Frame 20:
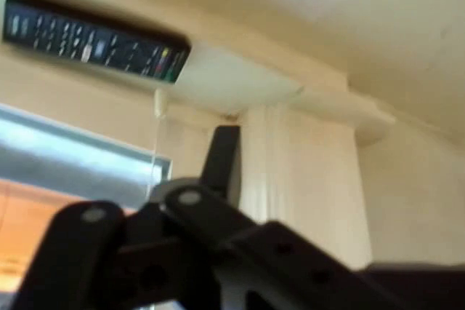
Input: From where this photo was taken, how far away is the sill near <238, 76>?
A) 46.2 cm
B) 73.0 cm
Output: A
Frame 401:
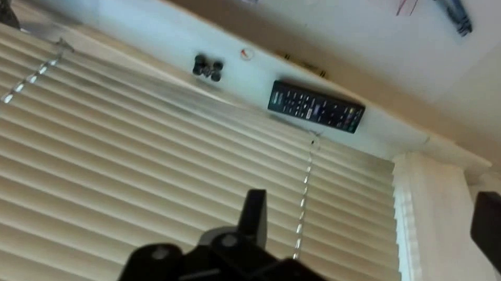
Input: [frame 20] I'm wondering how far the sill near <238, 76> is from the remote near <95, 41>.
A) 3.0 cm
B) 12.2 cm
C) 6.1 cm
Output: B
